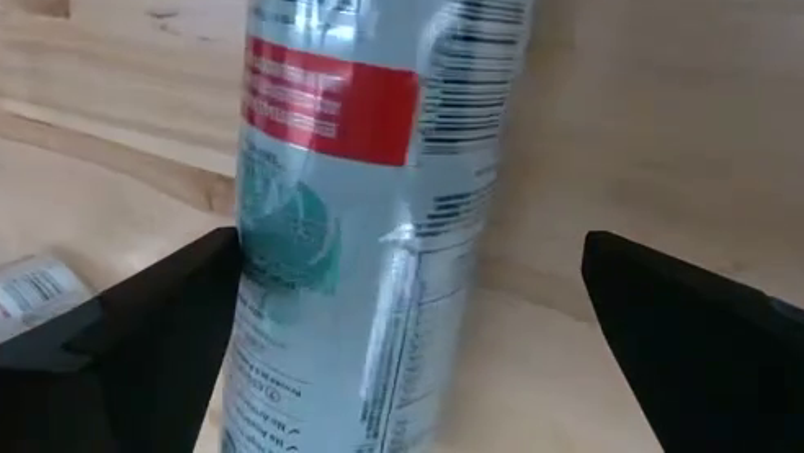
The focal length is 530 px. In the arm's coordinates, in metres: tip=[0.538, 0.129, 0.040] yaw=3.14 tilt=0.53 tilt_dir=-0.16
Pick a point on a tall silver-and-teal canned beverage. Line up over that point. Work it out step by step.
Tall silver-and-teal canned beverage: pixel (366, 192)
Where the gripper would land: (427, 248)
Gap right in the image ~ -0.005 m
Gap up in the image ~ 0.016 m
Image right, in the arm's axes = (cos(yaw), sin(yaw)) = (cos(3.14), sin(3.14)) = (-1.000, 0.002)
Image up, in the arm's axes = (-sin(yaw), cos(yaw)) = (-0.002, -1.000)
Move = gap right * image right + gap up * image up = -0.005 * (-1.000, 0.002) + 0.016 * (-0.002, -1.000) = (0.005, -0.016) m
Goal = tip + move = (0.538, 0.129) + (0.005, -0.016) = (0.543, 0.113) m
Length of the move = sqrt(0.005**2 + (-0.016)**2) = 0.017 m
Lined up before moving (within 0.02 m)? 0.017 < 0.02, so yes
